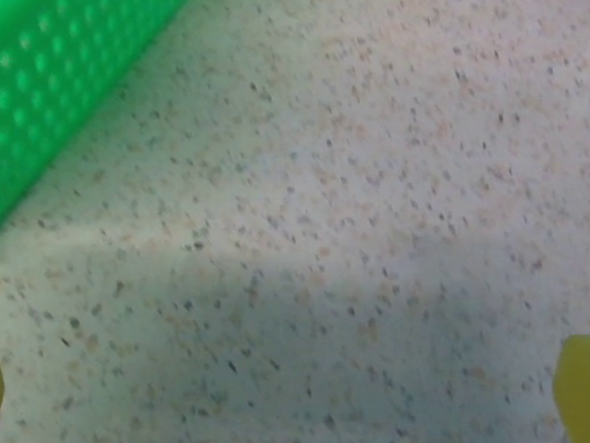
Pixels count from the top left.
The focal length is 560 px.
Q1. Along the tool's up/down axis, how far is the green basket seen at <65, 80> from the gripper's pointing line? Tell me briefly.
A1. 1.9 cm up in the wrist view.

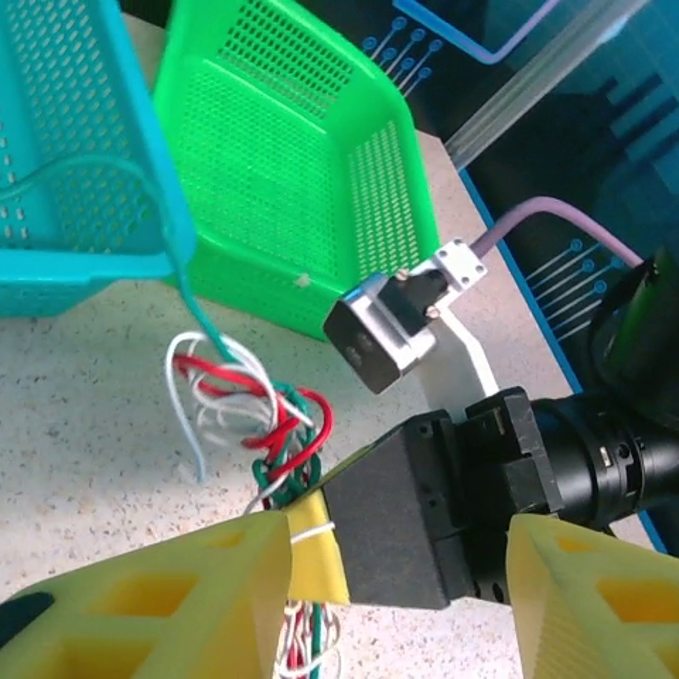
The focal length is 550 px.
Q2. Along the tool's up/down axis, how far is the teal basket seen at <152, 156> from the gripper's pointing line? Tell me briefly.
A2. 2.3 cm up in the wrist view.

